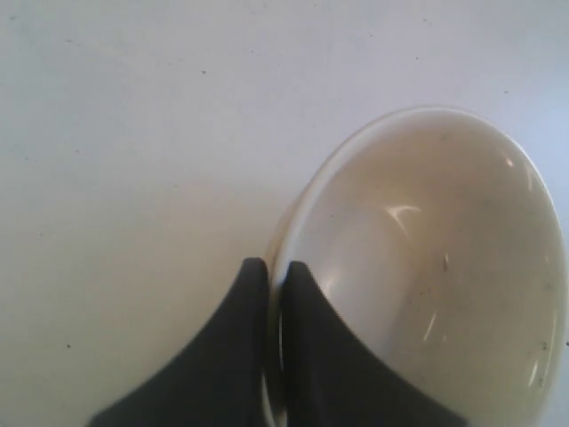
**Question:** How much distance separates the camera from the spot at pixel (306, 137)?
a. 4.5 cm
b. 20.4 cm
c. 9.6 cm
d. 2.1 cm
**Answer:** b. 20.4 cm

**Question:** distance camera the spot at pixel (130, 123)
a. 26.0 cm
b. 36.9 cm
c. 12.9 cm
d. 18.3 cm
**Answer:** d. 18.3 cm

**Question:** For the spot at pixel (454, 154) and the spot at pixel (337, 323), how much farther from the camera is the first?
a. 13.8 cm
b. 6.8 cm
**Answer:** b. 6.8 cm

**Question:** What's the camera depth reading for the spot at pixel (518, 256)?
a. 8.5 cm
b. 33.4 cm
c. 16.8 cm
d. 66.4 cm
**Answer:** c. 16.8 cm

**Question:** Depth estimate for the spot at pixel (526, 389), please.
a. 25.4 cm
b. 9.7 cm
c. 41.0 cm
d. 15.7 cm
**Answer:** d. 15.7 cm

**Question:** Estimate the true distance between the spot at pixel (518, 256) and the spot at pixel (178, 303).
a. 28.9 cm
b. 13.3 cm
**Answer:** b. 13.3 cm

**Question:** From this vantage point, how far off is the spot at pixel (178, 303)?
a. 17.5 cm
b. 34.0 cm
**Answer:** a. 17.5 cm

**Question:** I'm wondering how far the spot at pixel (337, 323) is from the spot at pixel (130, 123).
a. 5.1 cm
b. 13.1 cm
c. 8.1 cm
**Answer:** b. 13.1 cm

